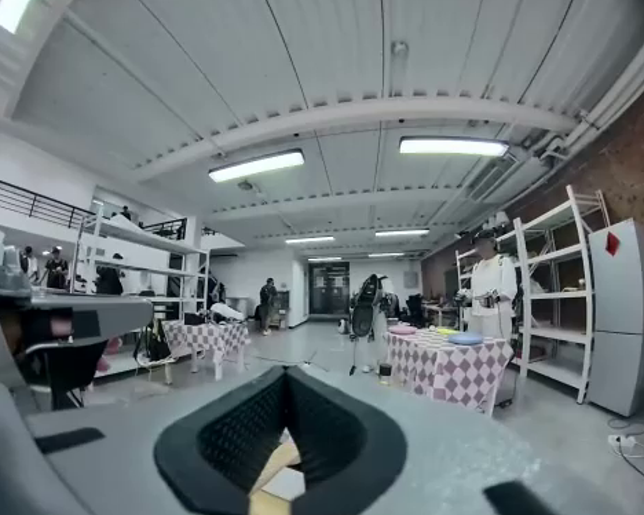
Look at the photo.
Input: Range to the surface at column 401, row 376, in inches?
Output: About 57.2 inches.
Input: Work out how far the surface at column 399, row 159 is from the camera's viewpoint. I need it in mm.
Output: Looks like 2812 millimetres.
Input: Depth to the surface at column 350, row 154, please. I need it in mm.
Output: Approximately 2720 millimetres.
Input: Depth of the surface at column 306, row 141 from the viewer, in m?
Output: 2.395 metres or so.
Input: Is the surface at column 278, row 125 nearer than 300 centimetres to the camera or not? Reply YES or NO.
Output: YES
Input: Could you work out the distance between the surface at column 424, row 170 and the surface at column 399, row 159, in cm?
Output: Straight line: 55.8 centimetres.
